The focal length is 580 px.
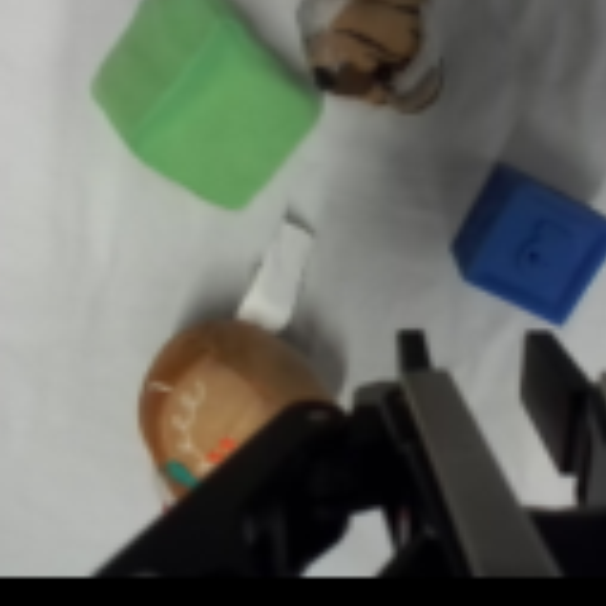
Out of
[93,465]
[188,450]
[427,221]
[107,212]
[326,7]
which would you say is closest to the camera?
[326,7]

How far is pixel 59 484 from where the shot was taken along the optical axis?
399 millimetres

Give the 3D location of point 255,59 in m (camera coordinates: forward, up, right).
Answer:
(0.252, 0.107, -0.020)

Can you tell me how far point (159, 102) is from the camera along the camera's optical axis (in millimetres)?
262

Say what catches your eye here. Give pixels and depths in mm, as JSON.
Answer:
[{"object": "green block", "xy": [207, 93], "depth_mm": 255}, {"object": "potato-like toy", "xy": [221, 398], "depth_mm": 273}, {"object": "blue cube", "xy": [536, 245], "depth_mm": 249}, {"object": "brown toy", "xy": [369, 35], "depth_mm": 236}]

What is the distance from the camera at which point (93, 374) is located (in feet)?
1.20

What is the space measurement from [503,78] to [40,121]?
241 mm

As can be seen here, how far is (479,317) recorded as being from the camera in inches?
12.56

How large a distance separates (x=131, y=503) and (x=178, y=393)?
0.16 metres

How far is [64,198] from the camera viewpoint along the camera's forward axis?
330 mm

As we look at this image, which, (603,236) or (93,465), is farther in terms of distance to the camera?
(93,465)

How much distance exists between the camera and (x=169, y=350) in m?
0.29

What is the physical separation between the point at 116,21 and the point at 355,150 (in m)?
0.13

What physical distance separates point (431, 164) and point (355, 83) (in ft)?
0.22

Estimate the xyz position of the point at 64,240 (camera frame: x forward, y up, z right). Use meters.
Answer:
(0.339, 0.035, -0.132)

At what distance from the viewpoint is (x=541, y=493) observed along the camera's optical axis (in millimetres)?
355

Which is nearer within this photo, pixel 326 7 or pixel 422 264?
pixel 326 7

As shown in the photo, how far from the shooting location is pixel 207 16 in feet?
0.83
